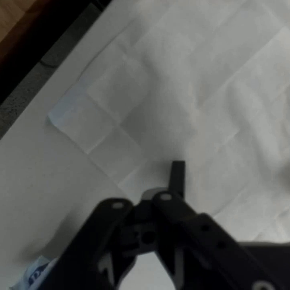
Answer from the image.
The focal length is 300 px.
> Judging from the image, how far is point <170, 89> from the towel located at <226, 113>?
3.4 centimetres.
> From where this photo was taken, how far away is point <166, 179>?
17.0 centimetres.
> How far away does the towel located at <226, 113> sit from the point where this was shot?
16.0 centimetres.
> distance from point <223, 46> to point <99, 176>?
10.2 centimetres.
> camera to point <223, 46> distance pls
15.7 centimetres.
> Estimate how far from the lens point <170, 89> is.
16.4 centimetres.
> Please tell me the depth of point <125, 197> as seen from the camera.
17.5 centimetres.
